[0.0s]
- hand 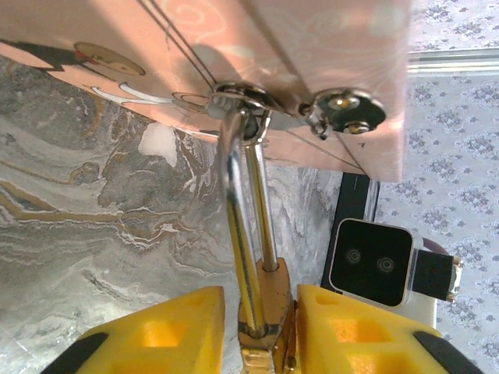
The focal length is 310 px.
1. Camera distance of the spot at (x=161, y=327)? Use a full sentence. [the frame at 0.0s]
The distance between the lens and the spot at (x=161, y=327) is 7.2 cm.
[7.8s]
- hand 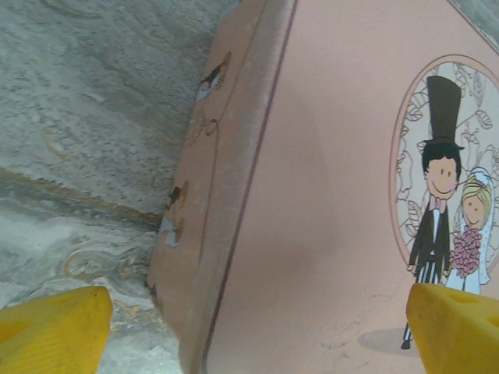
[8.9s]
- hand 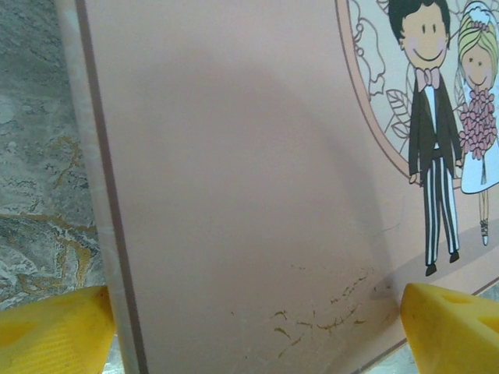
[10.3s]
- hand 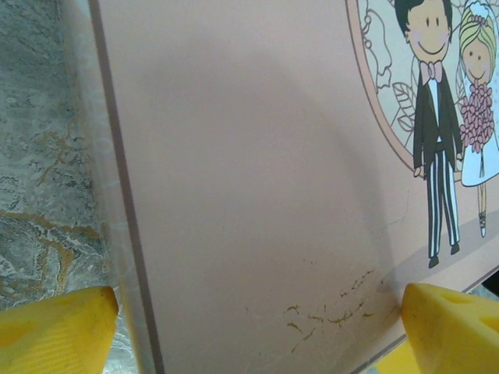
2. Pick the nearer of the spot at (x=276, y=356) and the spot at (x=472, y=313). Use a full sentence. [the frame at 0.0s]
Out of the spot at (x=276, y=356) and the spot at (x=472, y=313), closest to the camera is the spot at (x=276, y=356).
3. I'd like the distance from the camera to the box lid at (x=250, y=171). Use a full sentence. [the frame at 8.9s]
The distance between the lens and the box lid at (x=250, y=171) is 7.0 cm.
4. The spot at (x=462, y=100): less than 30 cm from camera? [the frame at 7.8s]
Yes.
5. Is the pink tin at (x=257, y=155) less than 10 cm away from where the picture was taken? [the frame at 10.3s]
Yes.
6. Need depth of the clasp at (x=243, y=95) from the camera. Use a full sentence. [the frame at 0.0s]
The distance from the camera to the clasp at (x=243, y=95) comes out to 5.9 cm.
